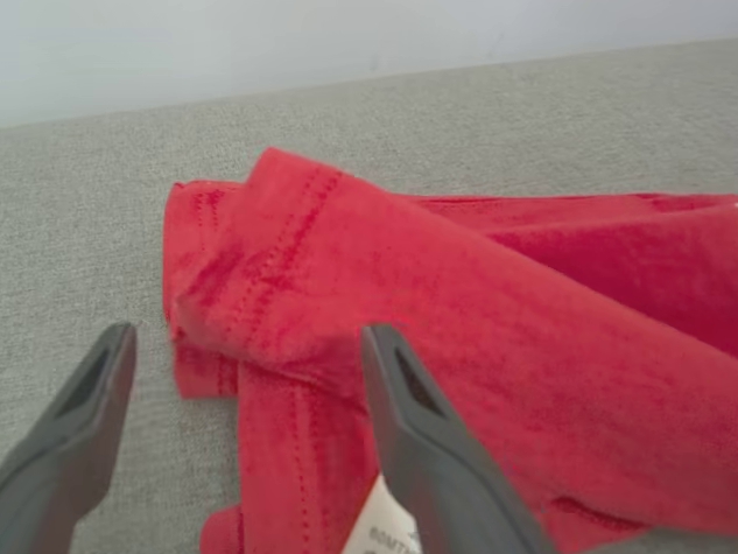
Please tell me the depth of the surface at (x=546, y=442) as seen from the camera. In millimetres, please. Its depth is about 121 mm.
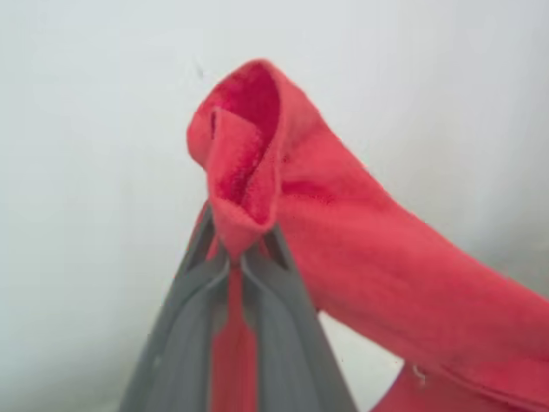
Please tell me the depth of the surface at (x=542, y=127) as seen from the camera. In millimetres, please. Its depth is about 517 mm.
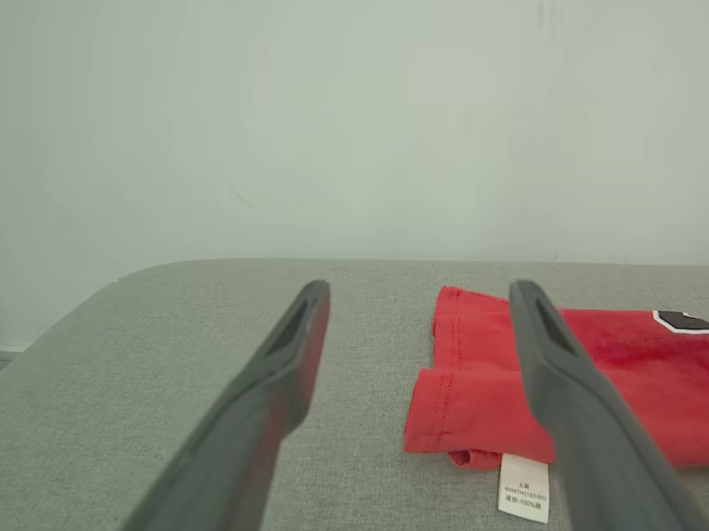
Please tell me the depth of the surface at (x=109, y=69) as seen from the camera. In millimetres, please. Its depth is about 576 mm.
